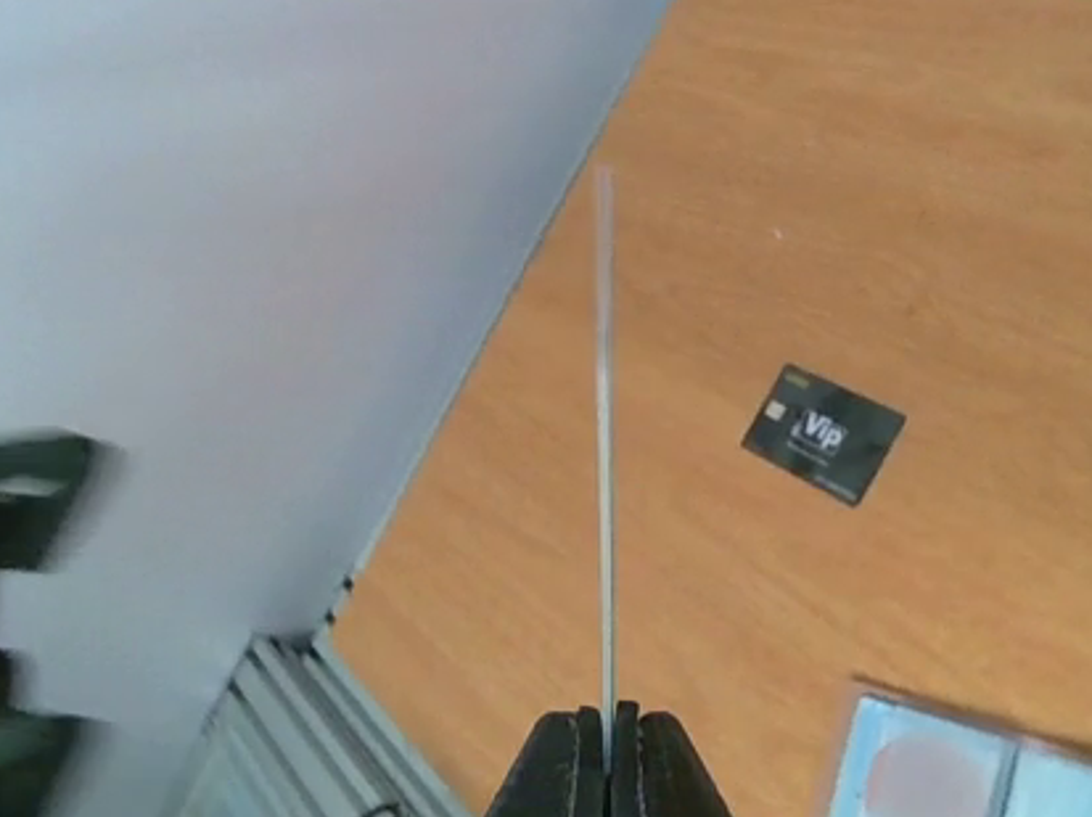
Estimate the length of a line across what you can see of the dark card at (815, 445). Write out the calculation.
Actual span ≈ 5.2 cm
Edges: (799, 477), (845, 390)
Apparent span = √((845 - 799)² + (477 - 390)²) = 98 px
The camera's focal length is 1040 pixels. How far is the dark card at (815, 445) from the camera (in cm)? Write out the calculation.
Distance = focal length · actual span / apparent span = 1040 · 5.2 / 98 = 55.2 cm
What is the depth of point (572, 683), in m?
0.60
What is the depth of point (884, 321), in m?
0.55
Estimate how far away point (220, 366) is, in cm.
71.7
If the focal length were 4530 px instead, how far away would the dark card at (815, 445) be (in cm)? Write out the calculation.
Distance = focal length · actual span / apparent span = 4530 · 5.2 / 98 = 240.4 cm
